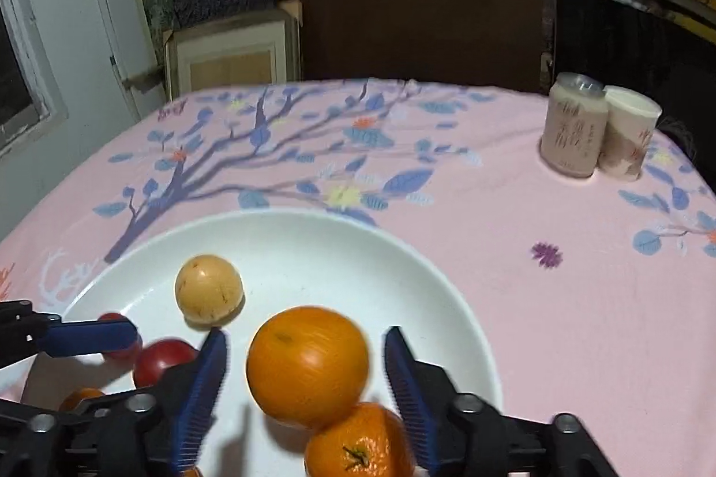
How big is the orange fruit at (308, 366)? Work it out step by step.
Real size ≈ 4.5 cm
Edge pixels: (248, 354), (367, 378)
Size in pixels = sqrt((367 - 248)^2 + (378 - 354)^2) = 121 px
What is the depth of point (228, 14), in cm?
123.9
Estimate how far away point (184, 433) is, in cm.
7.1
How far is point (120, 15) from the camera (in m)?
1.10
